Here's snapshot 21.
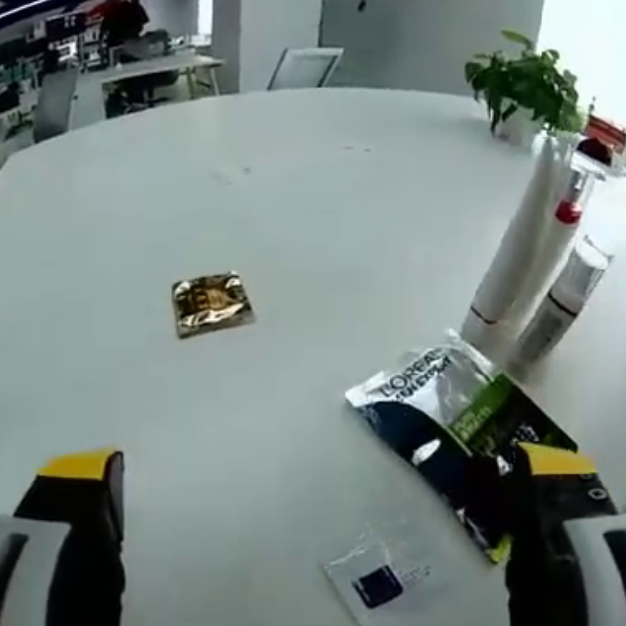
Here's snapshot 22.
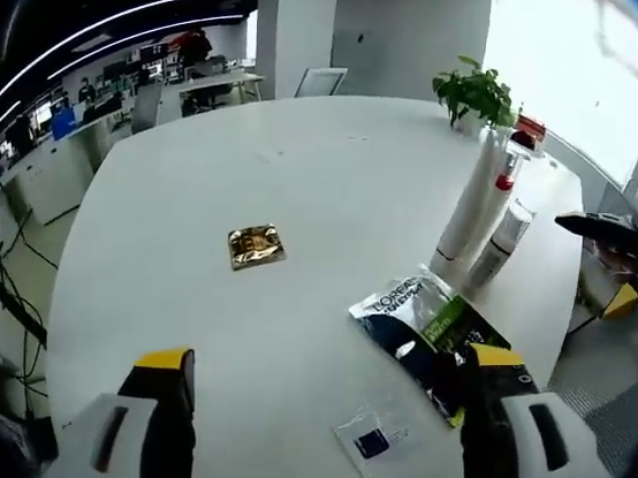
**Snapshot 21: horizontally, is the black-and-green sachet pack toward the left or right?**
right

